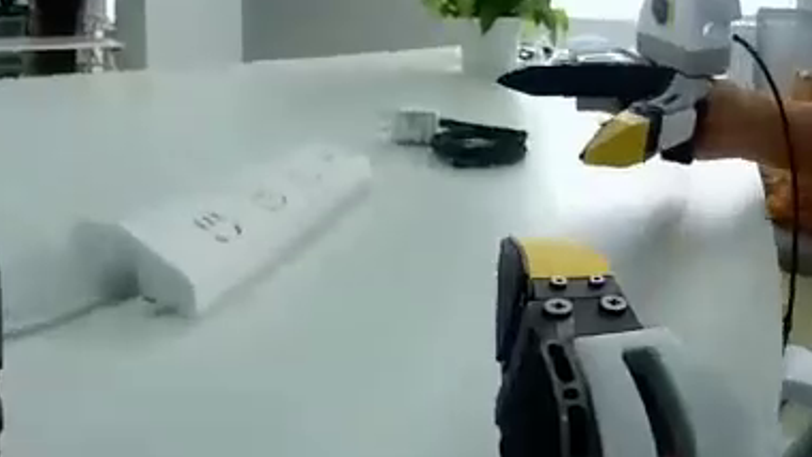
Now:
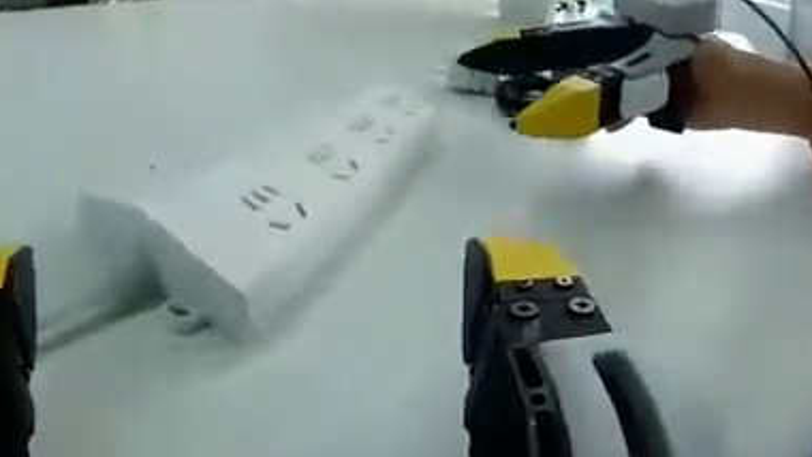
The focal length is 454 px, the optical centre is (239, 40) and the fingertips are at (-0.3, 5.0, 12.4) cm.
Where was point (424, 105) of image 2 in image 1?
[355, 152]
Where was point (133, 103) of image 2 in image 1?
[119, 158]
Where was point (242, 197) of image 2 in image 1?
[195, 220]
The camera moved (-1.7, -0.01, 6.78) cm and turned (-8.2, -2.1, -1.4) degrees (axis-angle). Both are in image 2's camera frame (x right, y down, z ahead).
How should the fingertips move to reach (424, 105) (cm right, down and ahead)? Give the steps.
Match in image 1: (355, 152)
Lens distortion: too large to triangulate
Depth ~ 27.4 cm
Right of the camera ~ 12.0 cm
Down from the camera ~ 4.2 cm
From the fingertips = (right, down, depth) - fingertips = (12.0, 4.2, 27.4) - (-0.3, 5.0, 12.4) = (12.3, -0.8, 15.0) cm
Would closing now pinch that exact spot? no
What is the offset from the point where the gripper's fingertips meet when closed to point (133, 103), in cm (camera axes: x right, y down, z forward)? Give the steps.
Match in image 1: (119, 158)
Lens distortion: too large to triangulate
Depth ~ 35.4 cm
Right of the camera ~ -8.5 cm
Down from the camera ~ 5.1 cm
From the fingertips = (right, down, depth) - fingertips = (-8.5, 5.1, 35.4) - (-0.3, 5.0, 12.4) = (-8.2, 0.1, 23.0) cm
Would closing now pinch that exact spot? no
